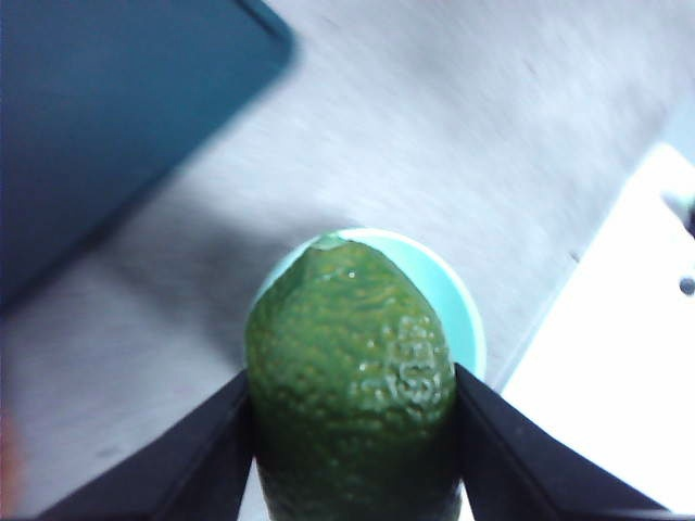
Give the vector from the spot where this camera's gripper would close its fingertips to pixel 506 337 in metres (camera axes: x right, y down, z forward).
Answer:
(0.101, 0.022, 0.210)

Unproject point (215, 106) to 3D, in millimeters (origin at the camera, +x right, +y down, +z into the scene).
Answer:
(-88, -97, 310)

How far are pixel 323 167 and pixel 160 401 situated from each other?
17.0cm

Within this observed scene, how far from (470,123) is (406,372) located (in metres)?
0.31

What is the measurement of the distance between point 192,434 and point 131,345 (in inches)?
7.73

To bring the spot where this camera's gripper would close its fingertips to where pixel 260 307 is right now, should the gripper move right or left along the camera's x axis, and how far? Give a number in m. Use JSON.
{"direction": "left", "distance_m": 0.024}

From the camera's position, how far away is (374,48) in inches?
14.17

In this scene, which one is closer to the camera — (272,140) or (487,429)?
(487,429)

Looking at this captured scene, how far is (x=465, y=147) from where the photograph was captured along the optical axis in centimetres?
36.2

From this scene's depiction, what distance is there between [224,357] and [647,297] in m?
0.31

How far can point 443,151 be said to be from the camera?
35.5cm

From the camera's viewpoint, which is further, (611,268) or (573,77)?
(573,77)

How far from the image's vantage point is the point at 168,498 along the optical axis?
73mm

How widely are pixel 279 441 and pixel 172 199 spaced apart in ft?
0.71

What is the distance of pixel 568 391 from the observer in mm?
337

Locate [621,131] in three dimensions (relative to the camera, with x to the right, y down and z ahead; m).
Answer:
(0.222, -0.108, 0.414)

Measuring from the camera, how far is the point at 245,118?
1.035 ft

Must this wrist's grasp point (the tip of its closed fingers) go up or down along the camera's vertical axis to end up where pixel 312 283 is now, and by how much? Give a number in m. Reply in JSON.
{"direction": "up", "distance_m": 0.024}

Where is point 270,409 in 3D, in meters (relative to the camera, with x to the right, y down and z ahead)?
(-0.018, 0.032, 0.107)

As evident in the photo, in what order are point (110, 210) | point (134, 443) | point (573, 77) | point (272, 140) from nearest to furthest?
point (134, 443)
point (110, 210)
point (272, 140)
point (573, 77)

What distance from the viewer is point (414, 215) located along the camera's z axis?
1.099 ft

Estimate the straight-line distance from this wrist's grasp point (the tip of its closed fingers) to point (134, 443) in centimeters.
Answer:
18.3

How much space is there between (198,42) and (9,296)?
0.19m

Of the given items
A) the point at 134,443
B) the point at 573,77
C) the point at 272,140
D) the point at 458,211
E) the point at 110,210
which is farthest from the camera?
the point at 573,77

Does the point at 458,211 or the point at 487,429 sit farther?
the point at 458,211

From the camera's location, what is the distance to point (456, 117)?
367mm

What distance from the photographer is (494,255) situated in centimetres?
34.6
